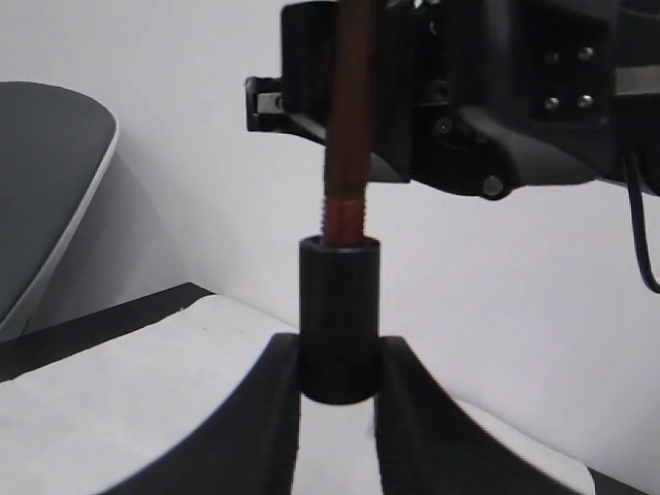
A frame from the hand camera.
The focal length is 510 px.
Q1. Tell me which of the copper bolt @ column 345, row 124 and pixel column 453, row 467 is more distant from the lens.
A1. copper bolt @ column 345, row 124

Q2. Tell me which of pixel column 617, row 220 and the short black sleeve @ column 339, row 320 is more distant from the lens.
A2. pixel column 617, row 220

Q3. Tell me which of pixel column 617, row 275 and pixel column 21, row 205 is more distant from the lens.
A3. pixel column 21, row 205

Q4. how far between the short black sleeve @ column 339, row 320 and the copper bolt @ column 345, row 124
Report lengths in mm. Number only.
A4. 40

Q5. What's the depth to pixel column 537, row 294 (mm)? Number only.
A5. 629

